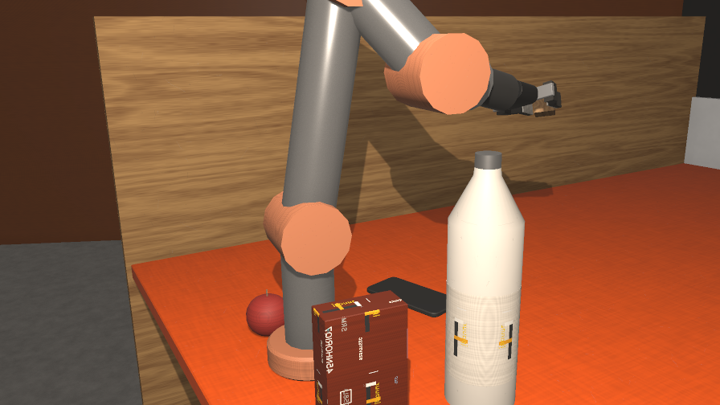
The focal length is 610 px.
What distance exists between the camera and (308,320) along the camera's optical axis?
807 mm

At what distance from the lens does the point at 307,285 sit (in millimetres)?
794

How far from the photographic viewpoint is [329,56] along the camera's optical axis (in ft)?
2.402

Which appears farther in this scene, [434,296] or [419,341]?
[434,296]

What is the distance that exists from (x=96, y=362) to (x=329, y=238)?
7.422 ft

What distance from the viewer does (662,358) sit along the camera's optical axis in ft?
2.773

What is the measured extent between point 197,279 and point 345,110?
559 mm

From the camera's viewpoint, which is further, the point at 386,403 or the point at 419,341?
the point at 419,341

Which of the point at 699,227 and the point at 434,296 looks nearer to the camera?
the point at 434,296

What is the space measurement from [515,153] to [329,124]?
106.0cm

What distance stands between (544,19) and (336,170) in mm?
1113

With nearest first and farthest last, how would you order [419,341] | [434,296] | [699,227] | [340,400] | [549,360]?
[340,400]
[549,360]
[419,341]
[434,296]
[699,227]

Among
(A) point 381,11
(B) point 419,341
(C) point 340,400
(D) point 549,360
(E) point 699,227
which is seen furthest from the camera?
(E) point 699,227

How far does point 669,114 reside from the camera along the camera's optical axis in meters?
2.001

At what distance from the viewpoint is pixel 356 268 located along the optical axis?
3.925 ft

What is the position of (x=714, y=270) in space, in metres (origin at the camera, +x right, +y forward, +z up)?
(0.675, 1.154, -0.129)

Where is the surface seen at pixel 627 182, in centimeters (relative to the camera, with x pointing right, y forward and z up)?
(81.3, 184.0, 6.0)

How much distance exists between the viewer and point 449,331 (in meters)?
0.729

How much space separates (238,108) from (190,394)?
652 mm

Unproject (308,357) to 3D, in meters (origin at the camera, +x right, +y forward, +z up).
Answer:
(-0.068, 0.797, -0.204)

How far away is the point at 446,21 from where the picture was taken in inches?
58.60

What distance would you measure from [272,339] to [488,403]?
307 millimetres

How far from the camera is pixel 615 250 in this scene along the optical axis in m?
1.271
